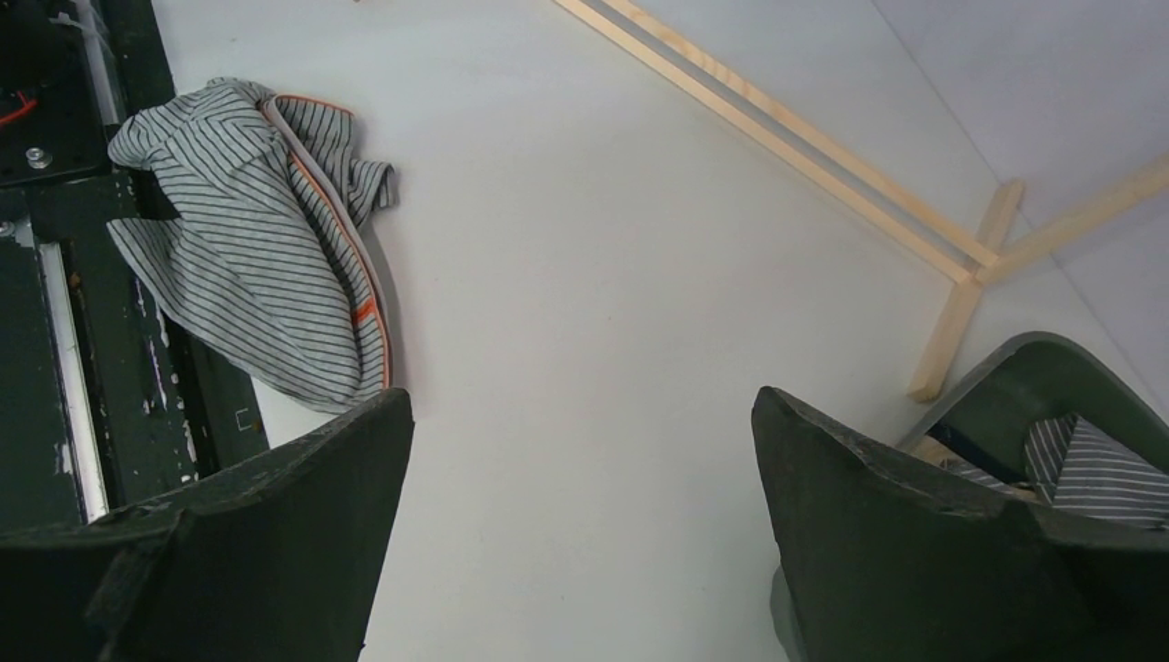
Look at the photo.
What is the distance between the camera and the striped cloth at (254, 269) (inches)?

15.2 in

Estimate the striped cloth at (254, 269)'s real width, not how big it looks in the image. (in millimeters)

156 mm

